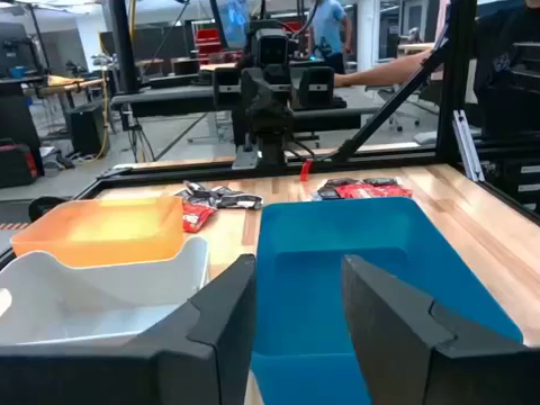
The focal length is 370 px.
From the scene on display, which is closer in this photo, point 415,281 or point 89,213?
point 415,281

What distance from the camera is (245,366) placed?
86mm

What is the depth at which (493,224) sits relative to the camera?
1.655ft

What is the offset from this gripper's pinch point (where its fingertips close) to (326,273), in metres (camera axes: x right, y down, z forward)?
(0.057, 0.063, 0.316)

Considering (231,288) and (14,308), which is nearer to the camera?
(231,288)

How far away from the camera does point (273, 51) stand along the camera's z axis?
1.838 feet

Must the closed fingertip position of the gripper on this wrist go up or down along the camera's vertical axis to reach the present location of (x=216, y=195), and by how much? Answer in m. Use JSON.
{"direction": "up", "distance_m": 0.033}

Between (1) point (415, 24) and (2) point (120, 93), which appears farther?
(1) point (415, 24)

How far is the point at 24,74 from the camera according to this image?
390.3 centimetres

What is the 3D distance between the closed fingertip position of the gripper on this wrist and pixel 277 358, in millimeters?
148

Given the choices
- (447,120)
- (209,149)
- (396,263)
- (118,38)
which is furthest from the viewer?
(209,149)

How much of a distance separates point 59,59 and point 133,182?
4.64 meters

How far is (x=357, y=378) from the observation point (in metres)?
0.24

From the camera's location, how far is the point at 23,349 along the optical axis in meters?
0.04

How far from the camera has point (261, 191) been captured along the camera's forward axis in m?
0.69

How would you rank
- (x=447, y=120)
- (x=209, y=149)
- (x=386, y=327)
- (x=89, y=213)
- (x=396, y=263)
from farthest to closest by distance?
(x=209, y=149) → (x=447, y=120) → (x=89, y=213) → (x=396, y=263) → (x=386, y=327)

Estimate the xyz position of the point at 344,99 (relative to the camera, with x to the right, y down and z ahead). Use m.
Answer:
(0.238, -0.328, 1.167)

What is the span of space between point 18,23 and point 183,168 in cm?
431.6

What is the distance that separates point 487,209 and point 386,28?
4664 mm

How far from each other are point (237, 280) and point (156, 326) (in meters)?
0.03

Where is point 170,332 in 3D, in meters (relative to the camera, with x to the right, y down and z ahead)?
(-0.017, 0.022, 0.061)

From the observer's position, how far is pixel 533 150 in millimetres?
742

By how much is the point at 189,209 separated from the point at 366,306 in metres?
0.54

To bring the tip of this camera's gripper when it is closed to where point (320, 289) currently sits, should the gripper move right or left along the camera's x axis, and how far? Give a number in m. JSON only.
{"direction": "right", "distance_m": 0.045}

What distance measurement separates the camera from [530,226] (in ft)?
1.60

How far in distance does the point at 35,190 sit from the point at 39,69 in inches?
60.37

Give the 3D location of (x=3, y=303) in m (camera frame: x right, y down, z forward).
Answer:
(-0.244, 0.092, 0.327)
